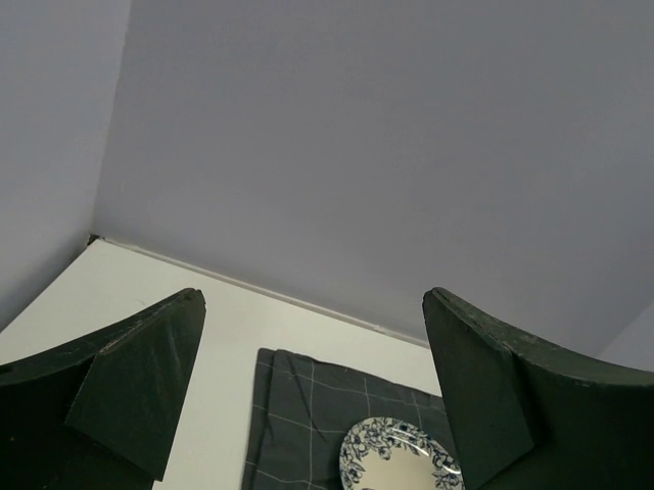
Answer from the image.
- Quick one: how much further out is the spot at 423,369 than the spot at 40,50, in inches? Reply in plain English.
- The offset in depth of the spot at 423,369 relative to the spot at 40,50 is 16 in.
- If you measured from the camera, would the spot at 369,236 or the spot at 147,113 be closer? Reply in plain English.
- Comparing the spot at 369,236 with the spot at 147,113, the nearer to the camera is the spot at 147,113.
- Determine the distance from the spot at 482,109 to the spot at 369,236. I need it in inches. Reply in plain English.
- distance from the spot at 482,109 to the spot at 369,236 is roughly 12 in
